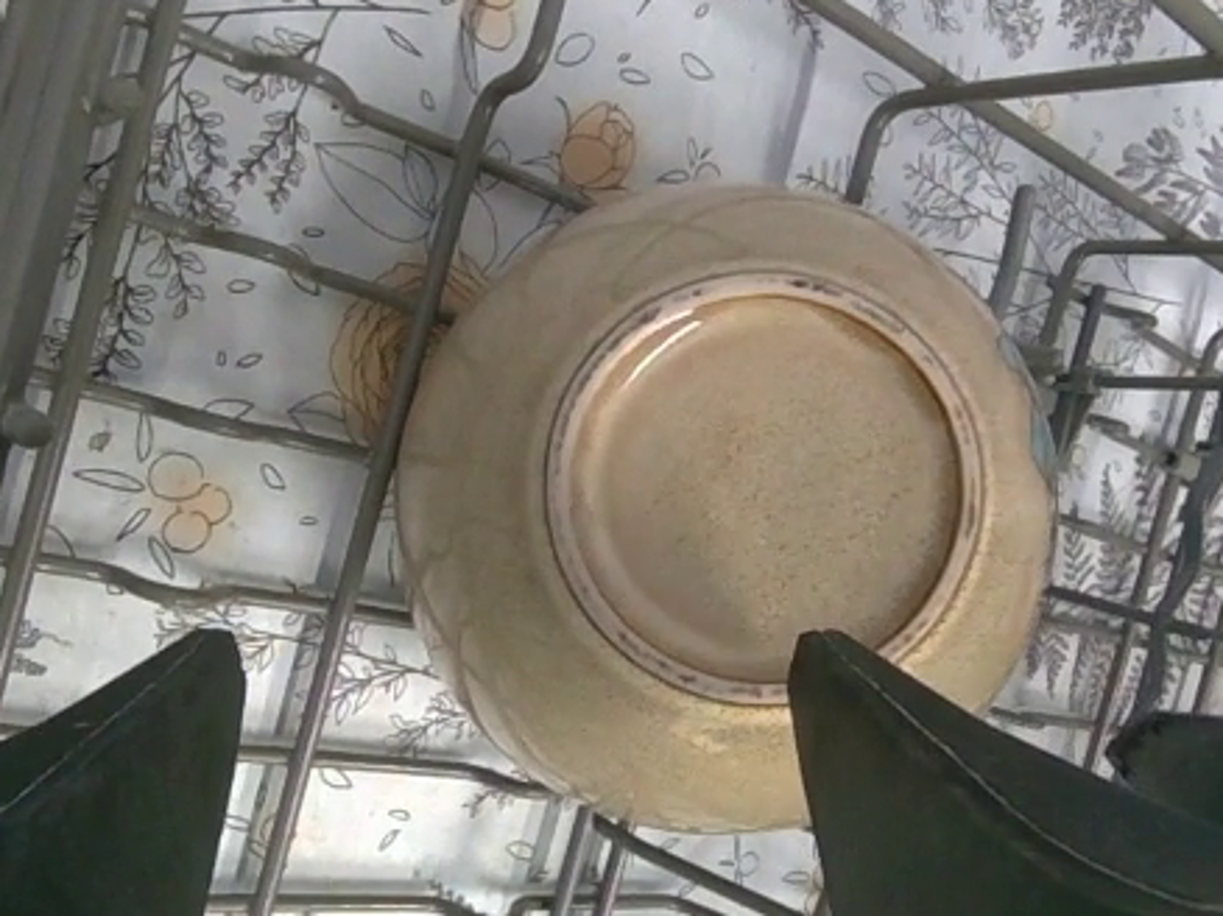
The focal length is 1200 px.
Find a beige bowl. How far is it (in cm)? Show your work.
Location: (727, 448)
Edge pixels: (449, 675), (994, 325)
Span in the image = √((994 - 449)² + (675 - 325)²) = 648 px
True span ≈ 9.4 cm
Distance from the camera = focal length × true span / span in the image = 1200 × 9.4 / 648 = 17.4 cm
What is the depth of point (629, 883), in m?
0.283
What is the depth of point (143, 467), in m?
0.201
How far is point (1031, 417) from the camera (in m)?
0.169
